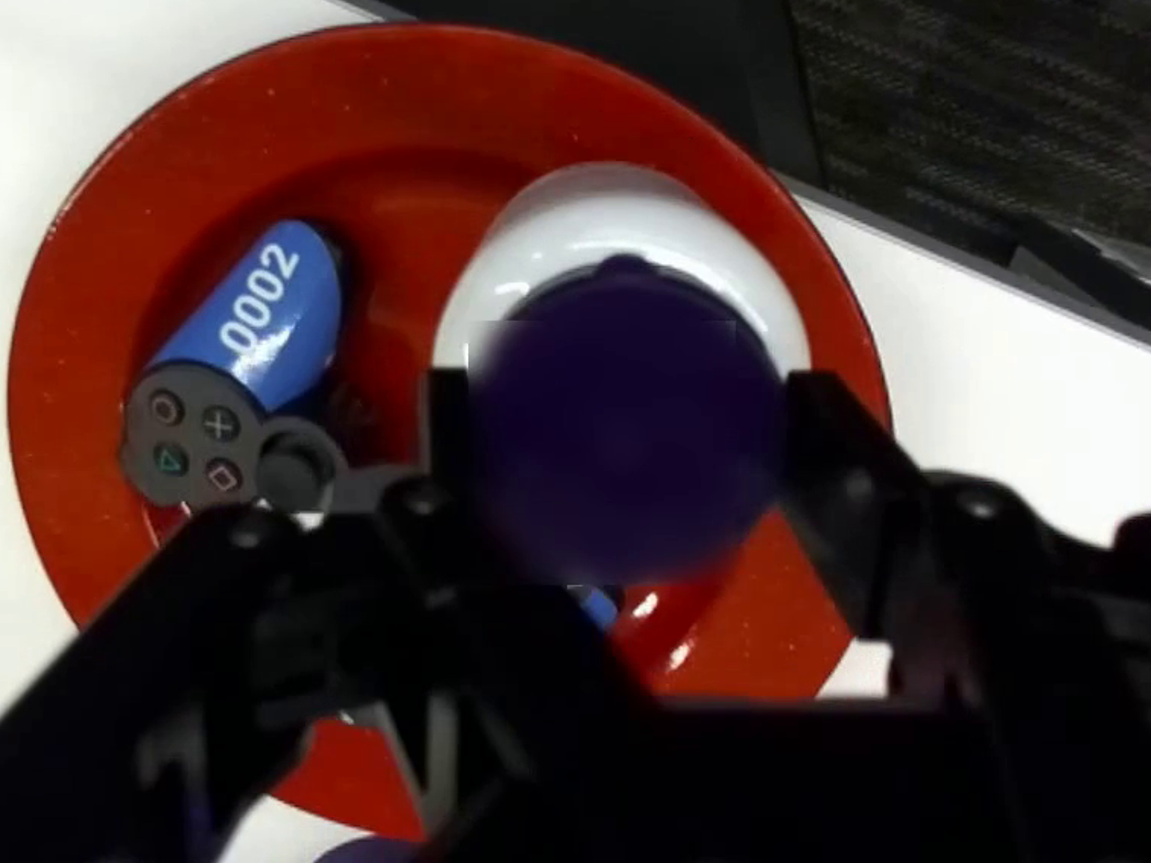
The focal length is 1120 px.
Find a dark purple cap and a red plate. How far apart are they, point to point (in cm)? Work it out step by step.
Dark purple cap: pixel (625, 377), depth ≈ 15.9 cm
Red plate: pixel (376, 131), depth ≈ 30.5 cm
Gap in the image plane ≈ 7.4 cm
Depth gap = 30.5 - 15.9 = 14.6 cm
Straight-line distance = √(gap in the image plane² + depth gap²) = √(7.4² + 14.6²) = 16.4 cm
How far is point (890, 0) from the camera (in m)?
0.999
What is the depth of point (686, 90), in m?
1.019
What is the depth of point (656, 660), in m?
0.344
